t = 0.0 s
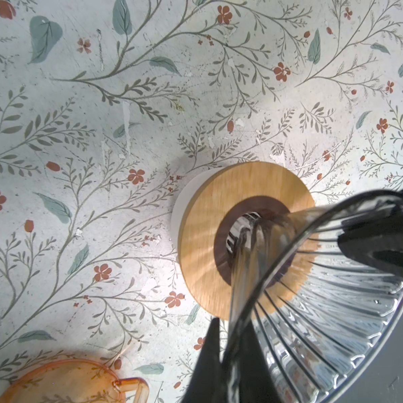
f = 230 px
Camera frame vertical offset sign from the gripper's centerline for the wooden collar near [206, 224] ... up
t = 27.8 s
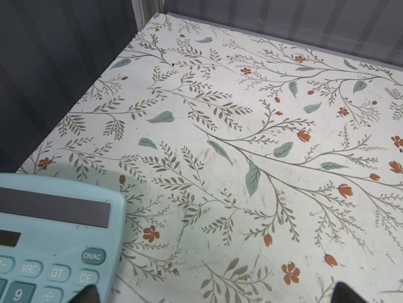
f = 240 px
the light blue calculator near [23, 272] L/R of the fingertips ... left
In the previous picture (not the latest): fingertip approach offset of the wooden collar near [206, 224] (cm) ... 5
